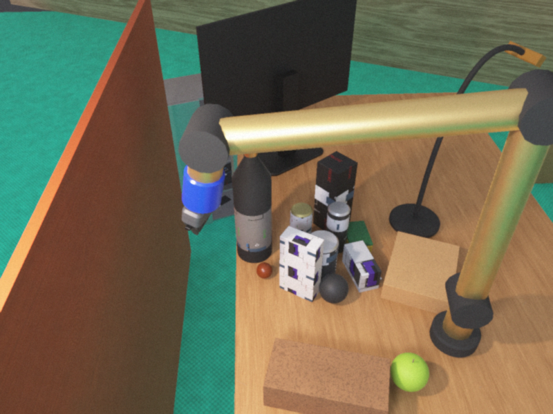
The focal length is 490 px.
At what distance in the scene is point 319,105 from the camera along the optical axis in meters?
1.80

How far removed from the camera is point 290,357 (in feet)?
3.01

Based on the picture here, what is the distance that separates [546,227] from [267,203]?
0.77m

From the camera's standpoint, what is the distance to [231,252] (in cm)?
237.5

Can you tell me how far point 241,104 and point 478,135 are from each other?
83.8cm

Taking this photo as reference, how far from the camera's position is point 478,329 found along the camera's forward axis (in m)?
1.01

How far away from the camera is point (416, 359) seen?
3.027 feet

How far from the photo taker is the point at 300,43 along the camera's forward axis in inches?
53.47

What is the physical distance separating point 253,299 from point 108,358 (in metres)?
0.33

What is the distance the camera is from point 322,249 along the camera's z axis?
1.03 m

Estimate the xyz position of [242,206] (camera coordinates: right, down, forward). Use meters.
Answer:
(-0.075, -0.001, 1.086)

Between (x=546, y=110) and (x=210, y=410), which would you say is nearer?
(x=546, y=110)

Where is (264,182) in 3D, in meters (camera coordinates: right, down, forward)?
(-0.026, -0.053, 1.055)

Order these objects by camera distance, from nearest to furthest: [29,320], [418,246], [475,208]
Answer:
[29,320] < [418,246] < [475,208]

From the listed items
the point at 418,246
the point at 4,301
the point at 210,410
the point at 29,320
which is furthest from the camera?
the point at 210,410

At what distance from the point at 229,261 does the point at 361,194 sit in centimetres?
107.8

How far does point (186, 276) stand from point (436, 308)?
1355mm

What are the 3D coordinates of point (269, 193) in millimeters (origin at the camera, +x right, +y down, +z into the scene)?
(-16, -30, 1086)

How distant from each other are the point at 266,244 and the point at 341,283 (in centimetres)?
21.2

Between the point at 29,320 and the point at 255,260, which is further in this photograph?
the point at 255,260

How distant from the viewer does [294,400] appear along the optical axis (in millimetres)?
884

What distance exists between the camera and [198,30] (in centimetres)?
113.9
